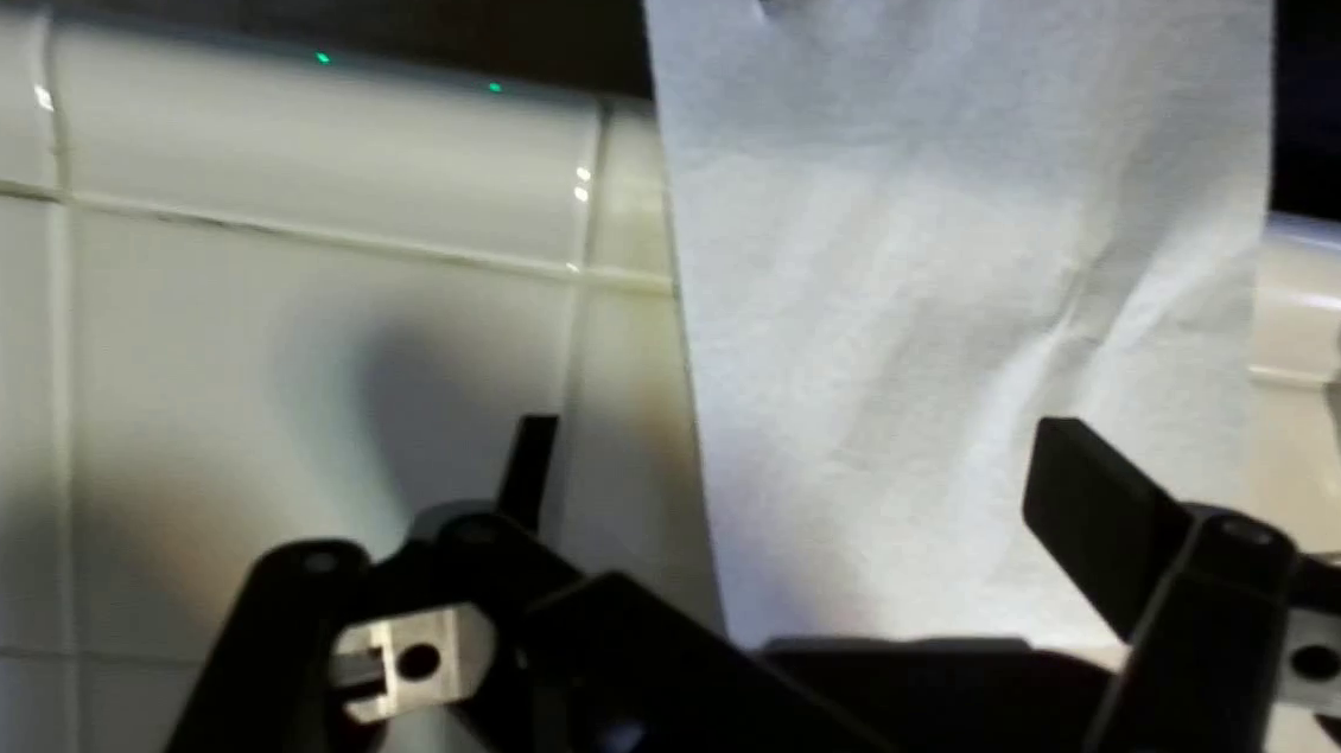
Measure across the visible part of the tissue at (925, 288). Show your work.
Real size ≈ 18.7 cm
Opposite edges: (680, 288), (1252, 288)
Apparent size = 1252 − 680 = 572 px
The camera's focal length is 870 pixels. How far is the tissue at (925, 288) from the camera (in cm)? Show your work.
Distance = focal length × real size / apparent size = 870 × 18.7 / 572 = 28.4 cm
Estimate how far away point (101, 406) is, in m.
0.275
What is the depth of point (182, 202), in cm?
25.5
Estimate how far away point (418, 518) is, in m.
0.288
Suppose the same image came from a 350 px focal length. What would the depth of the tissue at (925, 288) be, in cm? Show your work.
Distance = focal length × real size / apparent size = 350 × 18.7 / 572 = 11.4 cm
